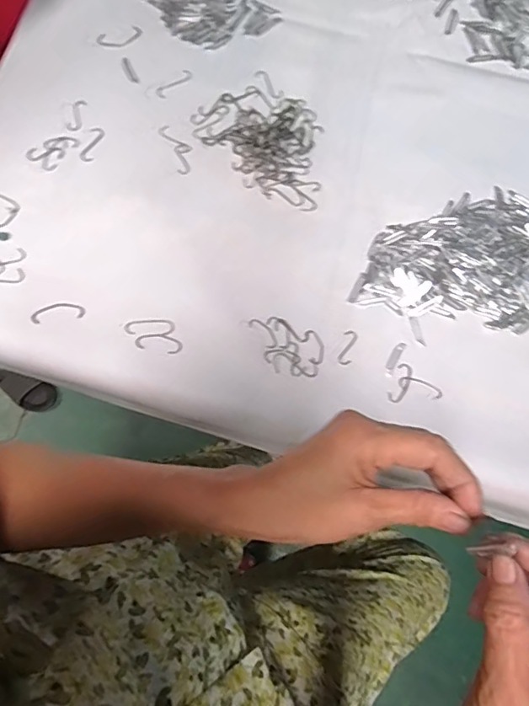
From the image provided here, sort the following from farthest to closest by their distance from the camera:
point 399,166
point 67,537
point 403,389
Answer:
point 399,166 → point 403,389 → point 67,537

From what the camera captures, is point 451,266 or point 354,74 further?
point 354,74

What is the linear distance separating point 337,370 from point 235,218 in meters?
0.178

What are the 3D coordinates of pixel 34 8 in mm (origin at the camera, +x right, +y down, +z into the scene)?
(-251, -376, 539)

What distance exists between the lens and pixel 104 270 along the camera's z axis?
0.467m

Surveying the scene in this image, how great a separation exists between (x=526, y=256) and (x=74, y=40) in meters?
0.513

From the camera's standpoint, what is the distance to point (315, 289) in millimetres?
465

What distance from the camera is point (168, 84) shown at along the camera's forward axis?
0.515 meters

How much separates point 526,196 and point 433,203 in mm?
92

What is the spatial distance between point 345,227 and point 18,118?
1.138 feet

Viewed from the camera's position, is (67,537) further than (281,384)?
No

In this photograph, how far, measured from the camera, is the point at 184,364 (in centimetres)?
44.6

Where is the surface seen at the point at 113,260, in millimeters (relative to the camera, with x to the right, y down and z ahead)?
(-144, -88, 469)

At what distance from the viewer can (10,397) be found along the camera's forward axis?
1.208 metres

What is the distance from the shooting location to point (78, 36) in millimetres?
527

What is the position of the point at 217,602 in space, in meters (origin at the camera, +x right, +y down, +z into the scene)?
(-0.040, 0.213, 0.421)

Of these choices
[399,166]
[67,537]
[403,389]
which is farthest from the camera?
[399,166]

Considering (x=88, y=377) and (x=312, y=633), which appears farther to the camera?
(x=312, y=633)

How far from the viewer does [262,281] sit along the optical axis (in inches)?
18.44

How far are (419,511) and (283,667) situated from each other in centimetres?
31.5

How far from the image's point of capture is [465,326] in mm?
456

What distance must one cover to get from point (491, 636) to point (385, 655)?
0.413 metres

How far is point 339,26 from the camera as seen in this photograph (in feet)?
1.735
